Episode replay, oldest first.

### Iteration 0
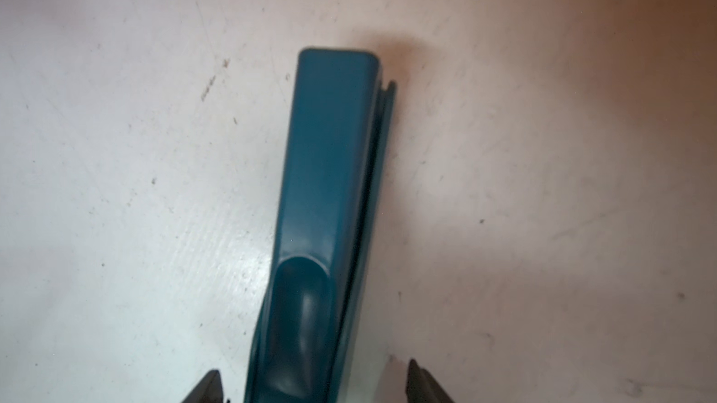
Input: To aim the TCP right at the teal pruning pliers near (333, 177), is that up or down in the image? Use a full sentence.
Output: Pointing the TCP at the teal pruning pliers near (333, 177) means moving it in the image up.

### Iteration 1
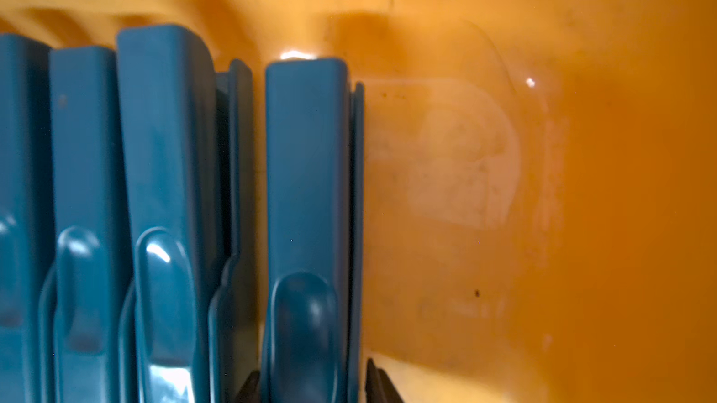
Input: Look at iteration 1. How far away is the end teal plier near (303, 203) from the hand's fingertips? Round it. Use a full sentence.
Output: The distance separating the end teal plier near (303, 203) from the fingertips is 6 centimeters.
